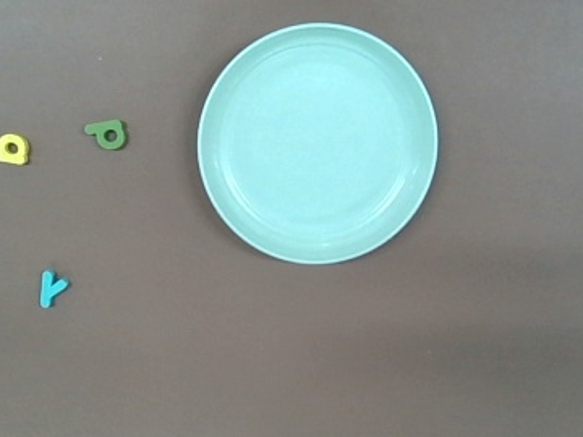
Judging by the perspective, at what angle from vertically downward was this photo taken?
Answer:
~11°.
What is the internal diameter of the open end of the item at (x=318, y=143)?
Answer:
~0.188 m.
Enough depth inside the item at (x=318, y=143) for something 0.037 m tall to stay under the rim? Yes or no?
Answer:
No.
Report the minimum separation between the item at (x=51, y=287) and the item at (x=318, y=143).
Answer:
~0.155 m.
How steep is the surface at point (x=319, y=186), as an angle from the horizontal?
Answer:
~1°.
